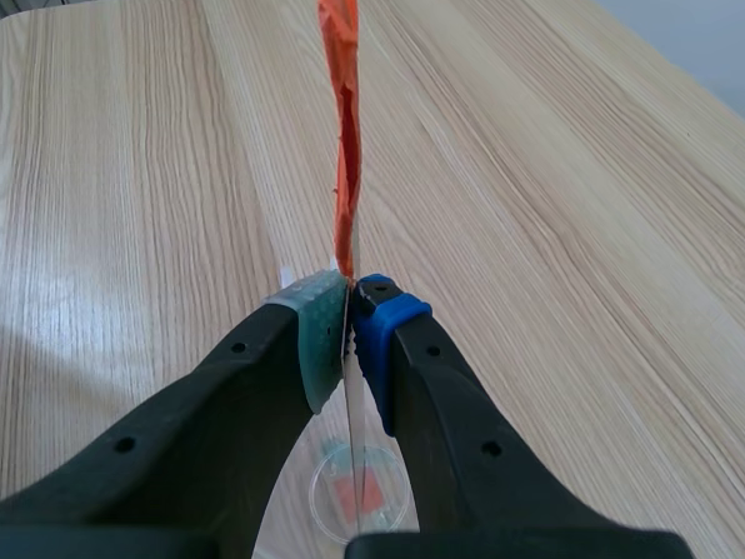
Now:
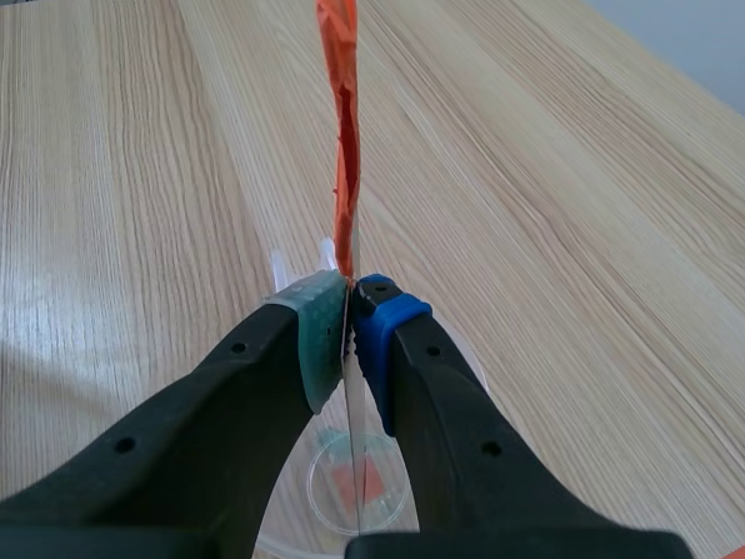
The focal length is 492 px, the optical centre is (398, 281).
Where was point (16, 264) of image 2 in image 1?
[41, 265]
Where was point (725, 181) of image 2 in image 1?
[742, 202]
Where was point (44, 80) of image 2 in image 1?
[73, 84]
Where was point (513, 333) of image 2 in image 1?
[518, 350]
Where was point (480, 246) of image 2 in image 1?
[490, 262]
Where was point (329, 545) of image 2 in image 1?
[329, 555]
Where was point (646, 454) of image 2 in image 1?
[646, 478]
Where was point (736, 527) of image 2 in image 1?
[734, 556]
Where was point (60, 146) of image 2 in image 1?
[86, 150]
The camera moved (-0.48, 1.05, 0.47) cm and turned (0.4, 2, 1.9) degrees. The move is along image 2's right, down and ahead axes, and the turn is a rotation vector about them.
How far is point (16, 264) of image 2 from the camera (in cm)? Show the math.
In image 1: (41, 265)
Lens distortion: small
Corrected for the turn = (41, 265) rotated by (-0.4, -2, -1.9) degrees = (14, 281)
Parallax in y = 281 - 264 = 17 px
Pixels from centre = 281 - 281 = 0 px
Depth = (focal length * move down - pixels from centre * move ahead) / parallax = (492 * 1.05 - 0 * 0.47) / 17 = (516.6 - 0) / 17 = 516.6 / 17 = 30.4 cm
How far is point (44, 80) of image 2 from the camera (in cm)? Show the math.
In image 1: (73, 84)
Lens distortion: small
Corrected for the turn = (73, 84) rotated by (-0.4, -2, -1.9) degrees = (42, 95)
Parallax in y = 95 - 80 = 15 px
Pixels from centre = 95 - 281 = -186 px
Depth = (focal length * move down - pixels from centre * move ahead) / parallax = (492 * 1.05 - (-186) * 0.47) / 15 = (516.6 - (-87.42)) / 15 = 604.02 / 15 = 40.3 cm
